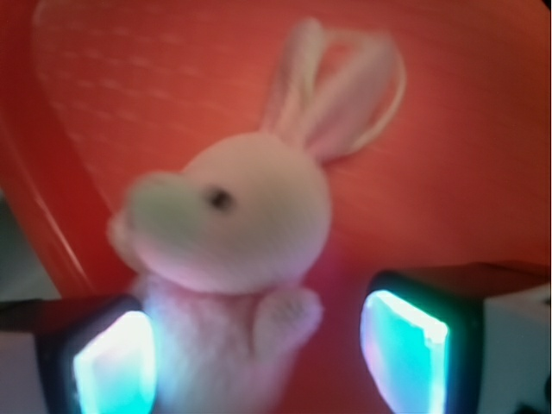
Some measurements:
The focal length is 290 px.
Depth reading at point column 523, row 59? Report lengths in inches. A rough figure will do. Answer in JSON.

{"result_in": 3}

camera to point column 103, row 50 distance pls
Report lengths in inches. A rough figure will do. Answer in JSON.

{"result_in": 4}

How far does the camera sit from point column 143, row 147? Report lengths in inches. A rough figure will do. Answer in JSON.

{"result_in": 4}

From where this photo was taken, how far away is point column 202, row 61? Report lengths in inches. A rough figure will do. Answer in JSON.

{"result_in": 4}

Say the depth of point column 395, row 237. Report lengths in inches. A rough figure will do. Answer in JSON.

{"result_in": 4}

distance from camera to point column 63, row 77? Report lengths in inches. A rough figure will do. Answer in JSON.

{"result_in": 4}

Distance, point column 202, row 61 to point column 523, row 59? Report lengths in inches. A rough figure will do. Answer in JSON.

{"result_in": 4}

